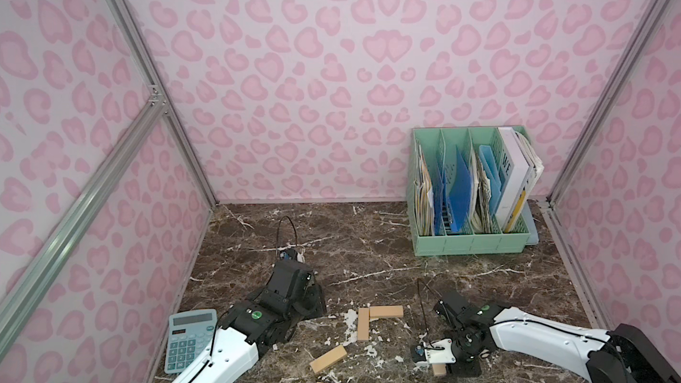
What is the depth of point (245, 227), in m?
1.170
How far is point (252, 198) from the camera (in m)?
1.277
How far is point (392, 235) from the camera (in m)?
1.143
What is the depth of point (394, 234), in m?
1.147
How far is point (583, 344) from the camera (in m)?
0.491
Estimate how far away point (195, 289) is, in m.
1.019
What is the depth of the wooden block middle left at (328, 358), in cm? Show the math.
Opposite edges: (311, 368), (345, 349)
Actual span ≈ 9.2 cm
Apparent span = sqrt((345 - 311)^2 + (368 - 349)^2) = 39 px
Focal length ≈ 360 px
Distance = focal length * actual span / apparent span = 360 * 9.2 / 39 = 84.9 cm
